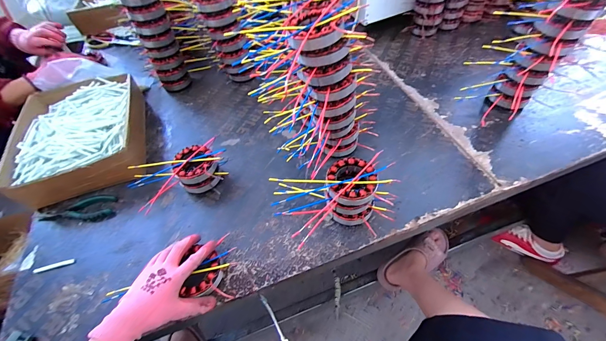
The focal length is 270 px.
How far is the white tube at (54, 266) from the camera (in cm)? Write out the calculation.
Edges: (32, 272), (75, 260)
Real size ≈ 8.5 cm
Size in pixels = √((75 − 32)² + (272 − 260)²) = 45 px
Depth = focal length × real size / size in pixels = 270 × 8.5 / 45 = 51.0 cm
